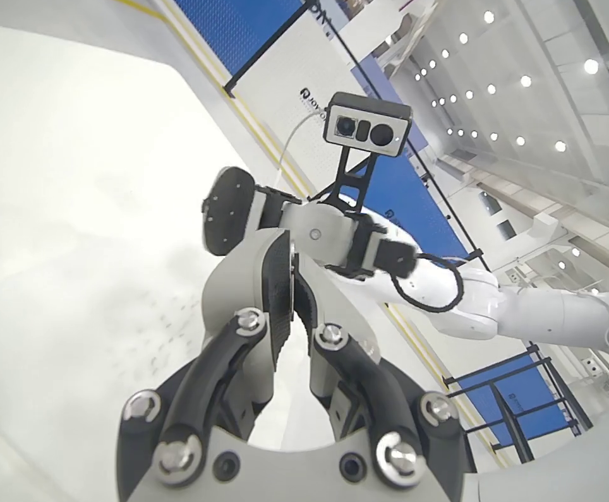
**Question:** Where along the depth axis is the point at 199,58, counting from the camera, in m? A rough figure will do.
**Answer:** 2.88 m.

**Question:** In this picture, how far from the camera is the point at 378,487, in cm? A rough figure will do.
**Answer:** 6 cm.

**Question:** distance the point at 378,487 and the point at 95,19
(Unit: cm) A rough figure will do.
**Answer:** 257 cm.

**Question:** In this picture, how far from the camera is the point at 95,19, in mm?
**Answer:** 1732 mm.

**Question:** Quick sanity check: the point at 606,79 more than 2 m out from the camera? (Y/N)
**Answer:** Y.

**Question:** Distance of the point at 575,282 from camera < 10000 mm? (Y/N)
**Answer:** Y.

